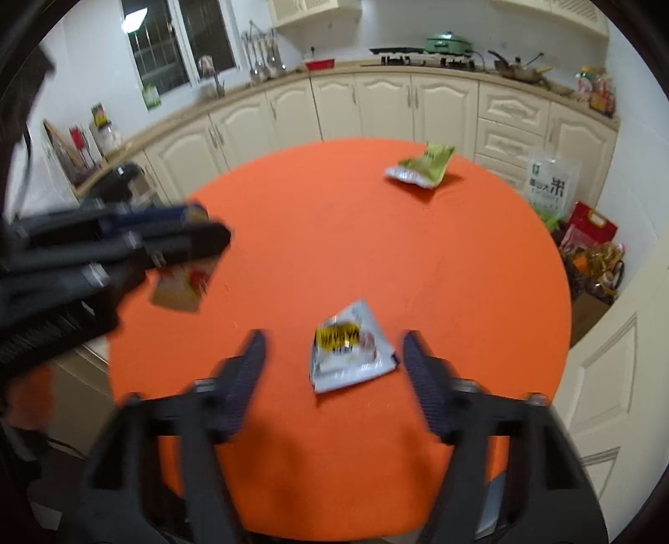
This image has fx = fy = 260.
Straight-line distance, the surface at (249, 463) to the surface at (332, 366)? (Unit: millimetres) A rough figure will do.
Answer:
86 mm
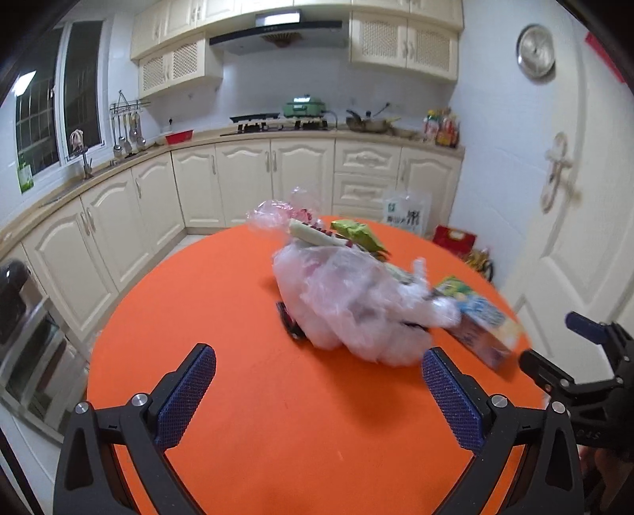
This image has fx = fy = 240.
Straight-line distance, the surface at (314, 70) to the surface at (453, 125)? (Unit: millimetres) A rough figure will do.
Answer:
1145 mm
